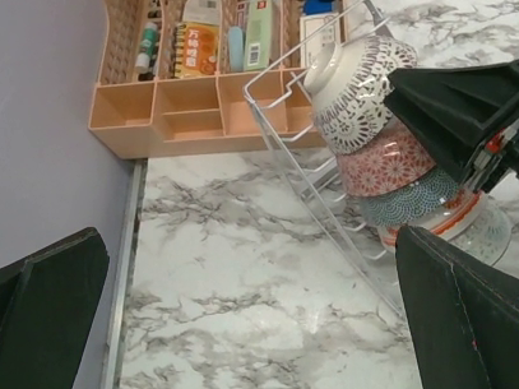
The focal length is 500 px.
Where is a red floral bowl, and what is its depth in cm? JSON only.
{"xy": [393, 161], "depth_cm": 41.9}
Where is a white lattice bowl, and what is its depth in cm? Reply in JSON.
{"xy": [348, 86], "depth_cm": 40.6}
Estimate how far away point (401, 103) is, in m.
0.37
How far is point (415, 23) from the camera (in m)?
0.70
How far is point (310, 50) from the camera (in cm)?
66.6
